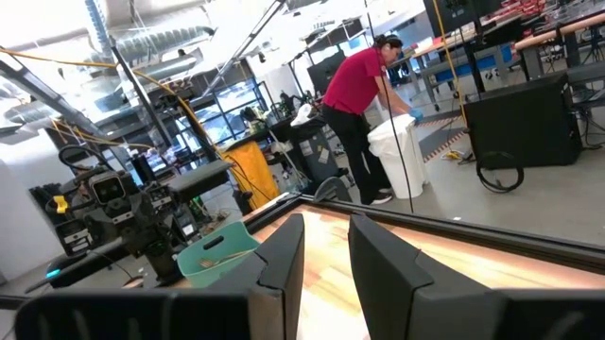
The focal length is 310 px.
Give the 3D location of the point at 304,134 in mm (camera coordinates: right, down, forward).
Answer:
(47, -362, 3014)

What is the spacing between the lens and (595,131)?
207.7 cm

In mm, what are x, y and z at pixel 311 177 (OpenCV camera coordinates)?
(117, 57, 3156)

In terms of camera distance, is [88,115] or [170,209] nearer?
[170,209]

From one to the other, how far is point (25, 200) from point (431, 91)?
20.397 feet

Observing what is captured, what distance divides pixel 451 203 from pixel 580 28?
123.0cm

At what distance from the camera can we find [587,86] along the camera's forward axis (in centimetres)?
205.0

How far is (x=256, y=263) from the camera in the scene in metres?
0.068

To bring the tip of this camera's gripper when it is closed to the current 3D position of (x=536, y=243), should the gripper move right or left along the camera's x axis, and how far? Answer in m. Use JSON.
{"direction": "right", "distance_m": 0.249}

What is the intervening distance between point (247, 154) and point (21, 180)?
169.95 inches

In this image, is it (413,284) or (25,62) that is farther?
(25,62)

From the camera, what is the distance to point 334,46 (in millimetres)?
4932

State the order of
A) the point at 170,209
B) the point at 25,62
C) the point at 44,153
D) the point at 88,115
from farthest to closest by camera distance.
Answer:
the point at 44,153
the point at 88,115
the point at 25,62
the point at 170,209

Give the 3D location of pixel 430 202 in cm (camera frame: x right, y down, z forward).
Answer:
(94.6, 22.5, 221.5)

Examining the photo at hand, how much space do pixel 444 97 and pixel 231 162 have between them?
12.517 ft

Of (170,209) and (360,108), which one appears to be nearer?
(170,209)

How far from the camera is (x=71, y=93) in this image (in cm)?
390.3

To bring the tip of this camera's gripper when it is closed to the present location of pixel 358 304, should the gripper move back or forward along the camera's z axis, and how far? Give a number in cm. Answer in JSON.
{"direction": "forward", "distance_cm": 27.3}

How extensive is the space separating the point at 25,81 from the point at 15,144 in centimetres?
241.2

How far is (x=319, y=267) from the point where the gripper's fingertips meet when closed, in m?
0.414

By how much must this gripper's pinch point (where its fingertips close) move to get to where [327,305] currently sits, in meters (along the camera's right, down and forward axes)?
(0.026, 0.159, 0.295)

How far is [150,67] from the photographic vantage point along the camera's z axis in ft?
14.680

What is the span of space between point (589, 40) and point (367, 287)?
2.950 metres

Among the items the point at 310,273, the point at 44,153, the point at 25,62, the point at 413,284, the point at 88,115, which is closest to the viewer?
the point at 413,284

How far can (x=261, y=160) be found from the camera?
273.9 cm

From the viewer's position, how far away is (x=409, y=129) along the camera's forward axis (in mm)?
2210

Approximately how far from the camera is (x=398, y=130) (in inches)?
87.65
